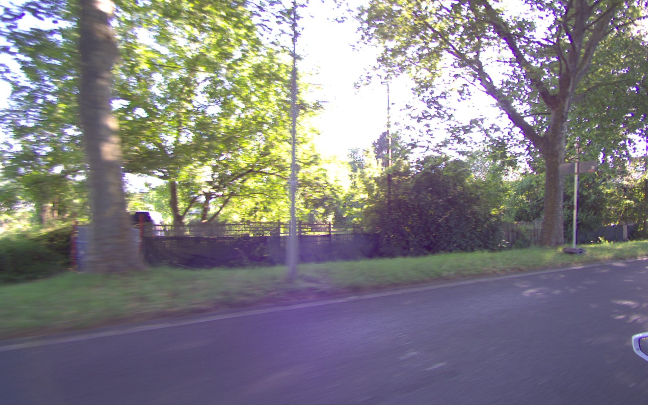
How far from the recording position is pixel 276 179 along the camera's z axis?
18253 millimetres

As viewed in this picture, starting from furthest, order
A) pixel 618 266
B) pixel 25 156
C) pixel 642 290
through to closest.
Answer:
pixel 25 156 → pixel 618 266 → pixel 642 290

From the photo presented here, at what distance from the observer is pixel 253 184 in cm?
1726

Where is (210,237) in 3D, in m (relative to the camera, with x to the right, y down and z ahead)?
(-4.67, 1.27, 13.39)

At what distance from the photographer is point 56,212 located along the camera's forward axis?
16954mm

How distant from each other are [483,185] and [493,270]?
11.9 meters

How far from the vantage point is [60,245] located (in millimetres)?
15466

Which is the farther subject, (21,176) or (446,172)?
(446,172)

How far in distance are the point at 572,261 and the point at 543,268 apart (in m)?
2.02

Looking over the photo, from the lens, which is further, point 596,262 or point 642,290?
point 596,262

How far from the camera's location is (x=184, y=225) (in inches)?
514

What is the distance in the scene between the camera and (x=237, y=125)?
39.3ft

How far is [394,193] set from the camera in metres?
16.2

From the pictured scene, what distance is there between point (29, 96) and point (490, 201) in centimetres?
2270

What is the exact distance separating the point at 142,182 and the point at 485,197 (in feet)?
52.9

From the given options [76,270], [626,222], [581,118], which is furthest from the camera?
[626,222]

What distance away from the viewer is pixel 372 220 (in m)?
17.6

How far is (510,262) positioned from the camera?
8271mm

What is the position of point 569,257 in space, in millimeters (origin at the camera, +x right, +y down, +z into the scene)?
(7059, 1447, 9640)

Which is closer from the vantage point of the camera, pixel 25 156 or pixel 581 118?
pixel 25 156

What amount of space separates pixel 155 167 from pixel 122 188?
6123mm

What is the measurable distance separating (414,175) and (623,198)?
2276 centimetres

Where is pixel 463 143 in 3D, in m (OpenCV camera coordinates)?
(6.35, -2.73, 15.38)
